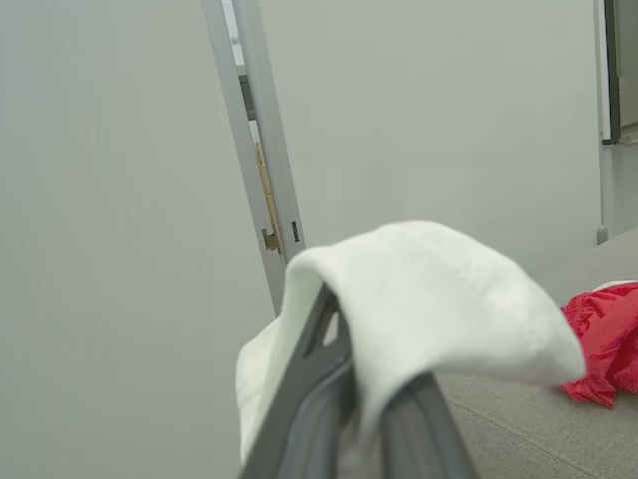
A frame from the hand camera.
The point at <129, 129> vs the point at <581, 49>: is the first one nearer the camera? Return a boolean.
Answer: True
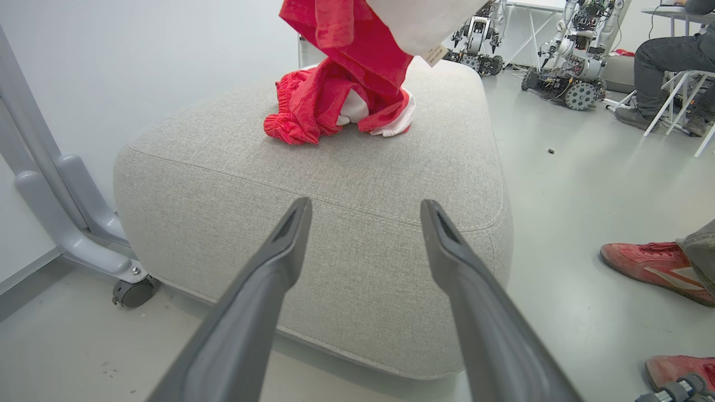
The point at <662, 91> vs the point at <358, 357>: is the first one nearer the camera? Return a boolean.
Answer: False
